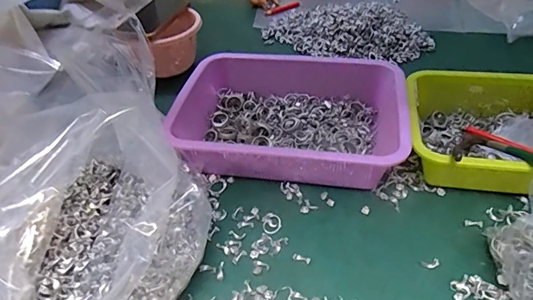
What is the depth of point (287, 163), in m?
0.53
